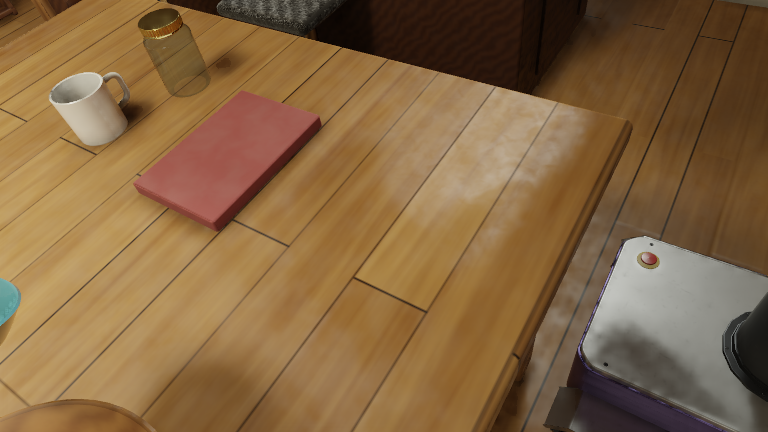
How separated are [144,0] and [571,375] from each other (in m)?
1.339

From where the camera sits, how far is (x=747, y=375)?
3.217 ft

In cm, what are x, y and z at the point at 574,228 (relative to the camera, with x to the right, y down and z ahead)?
(25.1, 1.6, 69.1)

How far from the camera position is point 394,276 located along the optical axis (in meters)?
0.676

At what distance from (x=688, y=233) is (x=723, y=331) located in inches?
22.09

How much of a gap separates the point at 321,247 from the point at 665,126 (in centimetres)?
158.3

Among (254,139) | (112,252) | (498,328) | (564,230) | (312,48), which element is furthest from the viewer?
(312,48)

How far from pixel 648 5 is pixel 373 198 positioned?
2.167 metres

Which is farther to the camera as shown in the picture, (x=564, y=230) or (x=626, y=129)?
(x=626, y=129)

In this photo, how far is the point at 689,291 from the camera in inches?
43.94

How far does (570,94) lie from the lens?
6.574 ft

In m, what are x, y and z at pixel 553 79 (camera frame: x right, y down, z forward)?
(0.672, -0.541, 2.075)

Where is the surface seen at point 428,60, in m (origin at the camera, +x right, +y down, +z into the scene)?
(0.166, -0.582, 1.958)

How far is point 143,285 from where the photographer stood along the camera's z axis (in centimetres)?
71.6

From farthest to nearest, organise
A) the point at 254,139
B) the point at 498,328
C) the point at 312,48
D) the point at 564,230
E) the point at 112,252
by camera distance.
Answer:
the point at 312,48, the point at 254,139, the point at 112,252, the point at 564,230, the point at 498,328

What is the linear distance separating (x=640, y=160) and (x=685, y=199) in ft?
0.654

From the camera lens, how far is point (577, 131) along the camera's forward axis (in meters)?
0.808

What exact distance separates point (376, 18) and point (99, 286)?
1528 millimetres

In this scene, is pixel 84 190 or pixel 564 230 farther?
pixel 84 190

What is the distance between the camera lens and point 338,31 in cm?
210.7

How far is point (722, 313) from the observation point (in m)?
1.075

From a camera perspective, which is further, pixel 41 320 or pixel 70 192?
pixel 70 192

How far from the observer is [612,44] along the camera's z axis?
2177mm
